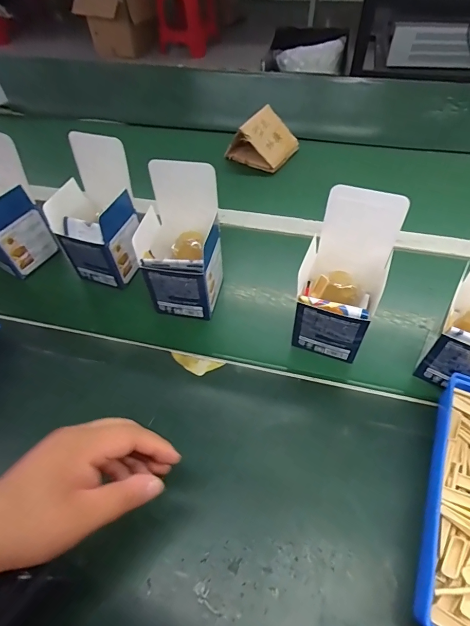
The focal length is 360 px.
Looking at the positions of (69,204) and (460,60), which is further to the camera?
(460,60)

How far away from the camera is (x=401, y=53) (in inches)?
72.40

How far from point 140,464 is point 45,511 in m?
0.09

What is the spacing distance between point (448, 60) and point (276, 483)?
219.6 cm

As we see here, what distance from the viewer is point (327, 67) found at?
2340mm

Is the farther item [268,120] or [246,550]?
[268,120]

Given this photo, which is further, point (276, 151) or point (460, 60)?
point (460, 60)

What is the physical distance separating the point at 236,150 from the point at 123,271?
370 millimetres

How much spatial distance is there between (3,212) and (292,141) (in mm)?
533

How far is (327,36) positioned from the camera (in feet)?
7.48

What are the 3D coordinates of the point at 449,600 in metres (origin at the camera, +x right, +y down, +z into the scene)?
(0.172, 0.230, 0.292)

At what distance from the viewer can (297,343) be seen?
18.41 inches

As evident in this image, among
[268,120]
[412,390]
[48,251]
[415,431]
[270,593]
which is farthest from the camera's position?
[268,120]

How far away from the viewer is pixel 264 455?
408 millimetres

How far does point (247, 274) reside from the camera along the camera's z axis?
657 millimetres

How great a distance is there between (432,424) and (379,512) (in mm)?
114

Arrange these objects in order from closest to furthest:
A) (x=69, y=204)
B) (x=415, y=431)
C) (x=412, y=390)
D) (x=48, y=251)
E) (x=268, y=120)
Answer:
(x=415, y=431)
(x=412, y=390)
(x=69, y=204)
(x=48, y=251)
(x=268, y=120)

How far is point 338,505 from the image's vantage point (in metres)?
0.37

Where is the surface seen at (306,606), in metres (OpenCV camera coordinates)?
(0.061, 0.252, 0.312)

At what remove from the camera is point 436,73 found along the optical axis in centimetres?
183.0

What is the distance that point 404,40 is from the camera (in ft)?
5.81

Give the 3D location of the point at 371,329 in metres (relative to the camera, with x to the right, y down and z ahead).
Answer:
(0.179, 0.022, 0.479)

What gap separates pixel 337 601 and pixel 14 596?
253 mm
